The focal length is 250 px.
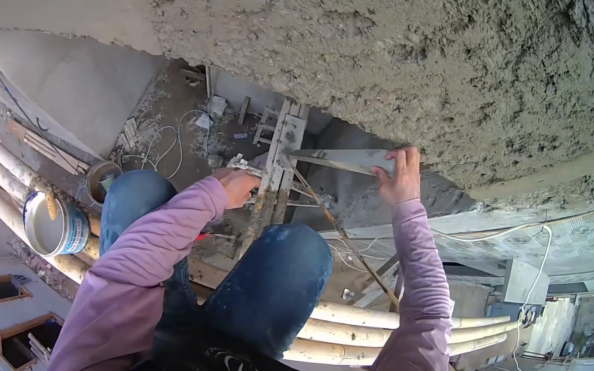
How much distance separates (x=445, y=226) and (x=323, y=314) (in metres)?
0.604

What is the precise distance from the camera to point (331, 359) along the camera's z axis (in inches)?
28.23

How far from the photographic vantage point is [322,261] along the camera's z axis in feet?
1.431

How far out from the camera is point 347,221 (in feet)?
5.805

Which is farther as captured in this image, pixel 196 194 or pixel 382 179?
pixel 382 179

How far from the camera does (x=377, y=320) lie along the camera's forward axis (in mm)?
840

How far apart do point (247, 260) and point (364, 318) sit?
2.108ft

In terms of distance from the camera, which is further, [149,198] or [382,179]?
[382,179]

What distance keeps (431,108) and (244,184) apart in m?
0.362

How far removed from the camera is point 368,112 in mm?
426

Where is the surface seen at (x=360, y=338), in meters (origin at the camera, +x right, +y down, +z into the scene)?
(0.259, 0.591, 0.802)

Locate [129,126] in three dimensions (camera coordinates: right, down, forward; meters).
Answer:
(-2.627, -0.937, 3.145)

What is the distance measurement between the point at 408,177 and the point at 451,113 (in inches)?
6.04

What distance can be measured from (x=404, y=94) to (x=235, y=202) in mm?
353

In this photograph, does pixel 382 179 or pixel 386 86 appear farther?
pixel 382 179

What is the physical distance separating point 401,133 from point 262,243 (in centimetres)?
34.6

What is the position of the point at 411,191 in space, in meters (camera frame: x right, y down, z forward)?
(0.226, 0.012, 0.451)

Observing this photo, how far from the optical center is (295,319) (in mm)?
410

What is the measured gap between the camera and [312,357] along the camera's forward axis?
0.704 m

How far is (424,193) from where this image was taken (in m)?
1.050

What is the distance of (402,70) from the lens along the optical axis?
11.88 inches
